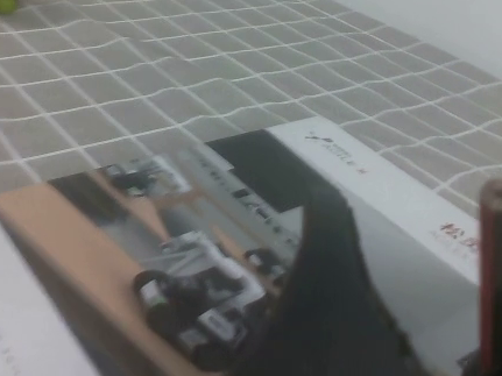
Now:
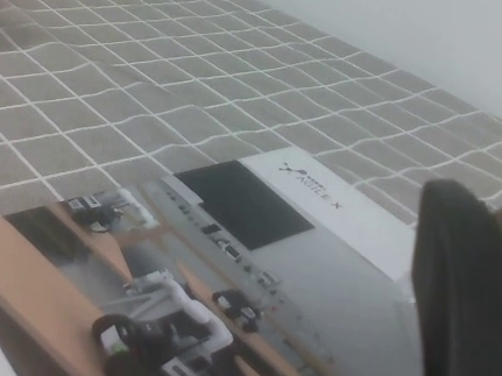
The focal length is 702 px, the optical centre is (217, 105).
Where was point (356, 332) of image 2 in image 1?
[381, 287]
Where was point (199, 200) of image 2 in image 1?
[230, 167]
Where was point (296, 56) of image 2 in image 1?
[321, 30]
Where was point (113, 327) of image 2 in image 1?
[153, 282]
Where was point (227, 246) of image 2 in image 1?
[257, 208]
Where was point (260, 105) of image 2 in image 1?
[285, 78]
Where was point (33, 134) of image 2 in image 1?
[69, 106]
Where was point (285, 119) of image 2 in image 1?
[311, 91]
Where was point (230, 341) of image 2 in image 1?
[261, 295]
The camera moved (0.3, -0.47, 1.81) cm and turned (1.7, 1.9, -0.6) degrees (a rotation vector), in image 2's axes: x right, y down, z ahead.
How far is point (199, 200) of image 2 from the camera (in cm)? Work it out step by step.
Match in image 1: (230, 167)
Lens distortion: small
Without the rotation = (230, 167) rotated by (-1.7, -1.9, 0.6) degrees = (206, 188)
Parallax in y = 188 - 200 = -12 px
Pixels from centre = 188 - 105 = 83 px
Depth = (focal length × move down - pixels from centre × move ahead) / parallax = (702 × (-0.47) - 83 × 1.81) / (-12) = (-329.94 - 150.23) / (-12) = -480.17 / (-12) = 40.0 cm
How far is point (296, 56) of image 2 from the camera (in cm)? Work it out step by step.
Match in image 1: (321, 30)
Lens distortion: small
Without the rotation = (321, 30) rotated by (-1.7, -1.9, 0.6) degrees = (298, 52)
Parallax in y = 52 - 56 = -4 px, too small to triangulate
Depth ≈ 75.4 cm
